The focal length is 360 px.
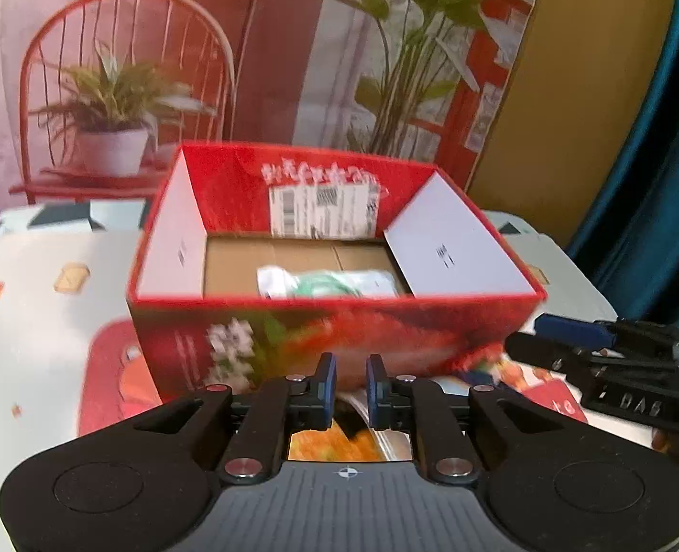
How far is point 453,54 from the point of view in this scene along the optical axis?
0.515 metres

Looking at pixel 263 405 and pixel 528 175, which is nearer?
pixel 263 405

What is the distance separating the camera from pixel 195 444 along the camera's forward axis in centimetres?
6.5

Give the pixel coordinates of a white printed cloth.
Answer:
[35, 298]

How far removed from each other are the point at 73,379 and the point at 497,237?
0.406m

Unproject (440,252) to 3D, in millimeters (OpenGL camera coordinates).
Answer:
(107, 25, -367)

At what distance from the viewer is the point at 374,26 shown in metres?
0.464

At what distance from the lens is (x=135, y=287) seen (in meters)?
0.176

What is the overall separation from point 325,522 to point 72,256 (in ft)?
1.444

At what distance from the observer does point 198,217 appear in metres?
0.363

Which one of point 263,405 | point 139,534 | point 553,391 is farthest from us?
point 553,391

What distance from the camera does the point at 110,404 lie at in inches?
9.21

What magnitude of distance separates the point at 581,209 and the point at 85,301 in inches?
35.59

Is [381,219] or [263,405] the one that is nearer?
[263,405]

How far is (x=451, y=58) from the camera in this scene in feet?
1.708

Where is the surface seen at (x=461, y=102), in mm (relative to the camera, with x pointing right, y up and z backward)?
(228, 327, -585)

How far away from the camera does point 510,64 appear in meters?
0.537

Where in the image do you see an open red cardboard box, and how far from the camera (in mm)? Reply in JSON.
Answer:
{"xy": [308, 337], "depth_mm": 215}

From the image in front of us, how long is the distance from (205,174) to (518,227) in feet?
1.845
